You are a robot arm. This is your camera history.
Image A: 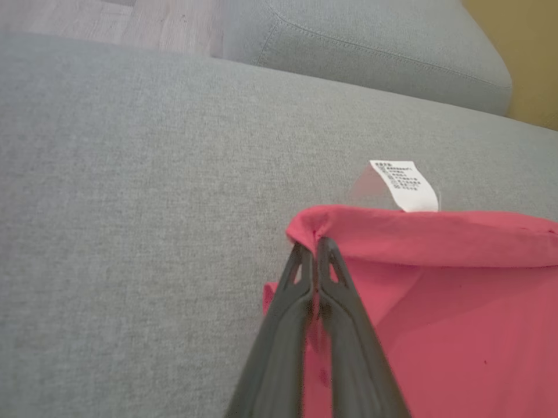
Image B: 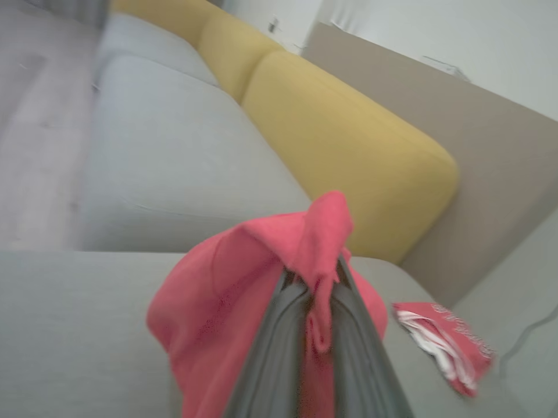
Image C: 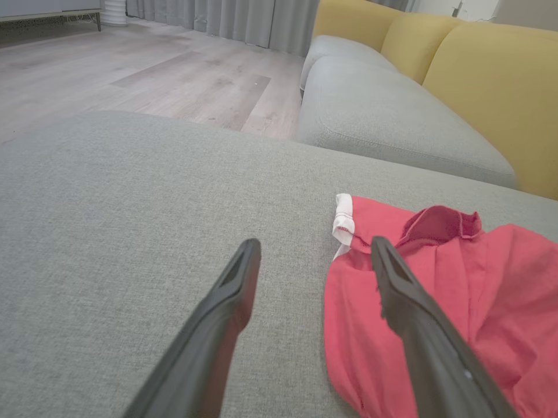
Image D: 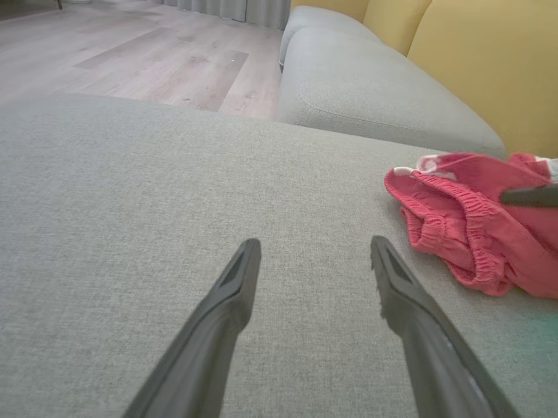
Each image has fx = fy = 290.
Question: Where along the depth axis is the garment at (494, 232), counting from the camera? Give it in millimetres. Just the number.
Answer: 192

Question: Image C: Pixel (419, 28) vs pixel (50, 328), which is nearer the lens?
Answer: pixel (50, 328)

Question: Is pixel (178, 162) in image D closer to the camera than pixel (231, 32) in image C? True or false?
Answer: true

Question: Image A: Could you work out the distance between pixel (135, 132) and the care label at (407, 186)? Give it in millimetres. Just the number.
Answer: 166

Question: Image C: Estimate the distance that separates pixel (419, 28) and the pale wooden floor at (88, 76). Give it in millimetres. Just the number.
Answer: 1904

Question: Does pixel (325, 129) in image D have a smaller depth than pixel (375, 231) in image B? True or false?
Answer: true

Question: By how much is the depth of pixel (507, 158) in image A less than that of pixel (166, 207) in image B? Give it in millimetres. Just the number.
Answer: 313

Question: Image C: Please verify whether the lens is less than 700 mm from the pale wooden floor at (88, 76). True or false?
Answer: false

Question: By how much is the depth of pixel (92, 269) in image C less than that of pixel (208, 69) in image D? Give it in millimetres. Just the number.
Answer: 1543

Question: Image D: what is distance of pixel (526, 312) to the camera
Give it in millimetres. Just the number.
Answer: 193

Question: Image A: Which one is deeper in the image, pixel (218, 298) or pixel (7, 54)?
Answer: pixel (7, 54)

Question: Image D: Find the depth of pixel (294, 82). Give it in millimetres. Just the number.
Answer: 745

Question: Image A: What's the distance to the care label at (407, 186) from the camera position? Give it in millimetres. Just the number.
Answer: 129

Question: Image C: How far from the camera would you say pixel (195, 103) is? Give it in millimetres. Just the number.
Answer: 1568

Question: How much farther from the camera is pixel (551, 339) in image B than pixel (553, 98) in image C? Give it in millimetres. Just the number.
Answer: 152

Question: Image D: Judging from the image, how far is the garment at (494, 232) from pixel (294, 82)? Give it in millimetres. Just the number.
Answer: 663

